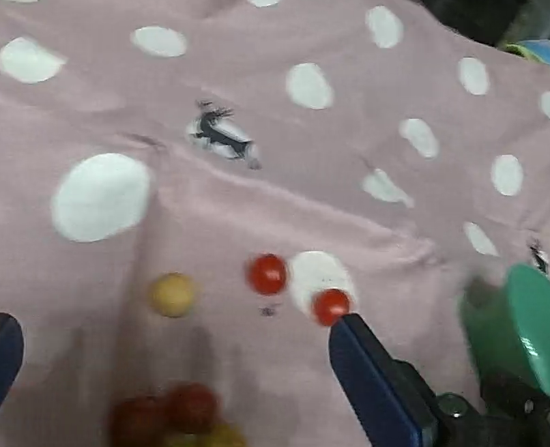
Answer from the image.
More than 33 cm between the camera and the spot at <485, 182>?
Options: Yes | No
Yes
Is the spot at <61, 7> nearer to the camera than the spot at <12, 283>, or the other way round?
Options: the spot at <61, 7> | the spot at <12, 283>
the spot at <12, 283>
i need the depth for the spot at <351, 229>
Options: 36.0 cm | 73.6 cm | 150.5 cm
36.0 cm
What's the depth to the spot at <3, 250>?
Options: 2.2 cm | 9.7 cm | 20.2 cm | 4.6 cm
20.2 cm
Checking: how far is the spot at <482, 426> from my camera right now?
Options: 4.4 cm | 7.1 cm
7.1 cm
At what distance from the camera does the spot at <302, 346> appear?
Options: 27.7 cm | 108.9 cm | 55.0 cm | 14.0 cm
27.7 cm
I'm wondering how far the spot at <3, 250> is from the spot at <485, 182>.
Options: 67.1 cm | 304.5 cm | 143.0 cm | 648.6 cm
67.1 cm
